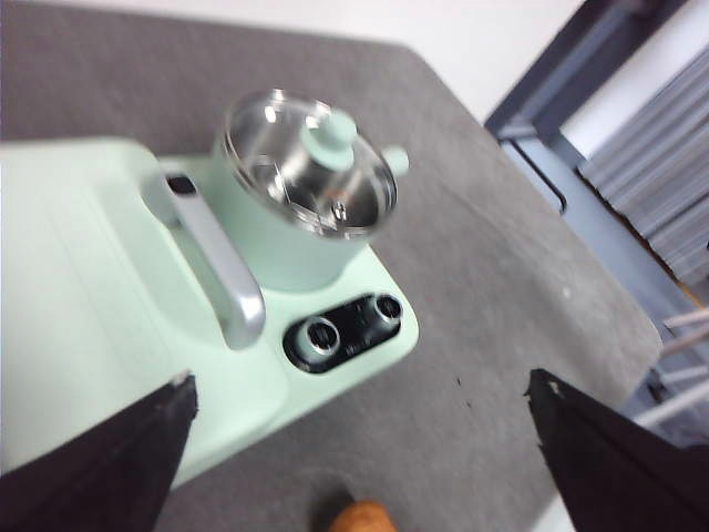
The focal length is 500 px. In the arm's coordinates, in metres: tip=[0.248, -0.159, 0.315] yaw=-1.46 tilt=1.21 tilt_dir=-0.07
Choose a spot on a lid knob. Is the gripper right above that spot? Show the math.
Lid knob: at (328, 141)
Where the gripper would land: below the picture
Offset right in the picture ≈ 0.016 m
Offset up in the picture ≈ 0.285 m
Picture right, in the arm's axes = (cos(yaw), sin(yaw)) = (cos(-1.46), sin(-1.46)) = (0.111, -0.994)
Picture up, in the arm's axes = (-sin(yaw), cos(yaw)) = (0.994, 0.111)
Move = offset right × picture right + offset up × picture up = 0.016 × (0.111, -0.994) + 0.285 × (0.994, 0.111) = (0.285, 0.016) m
Target = tip + move = (0.248, -0.159) + (0.285, 0.016) = (0.533, -0.143) m
Distance to move = √(0.285² + 0.016²) = 0.285 m
Lined up (within 0.02 m)? 0.285 ≥ 0.02, so no
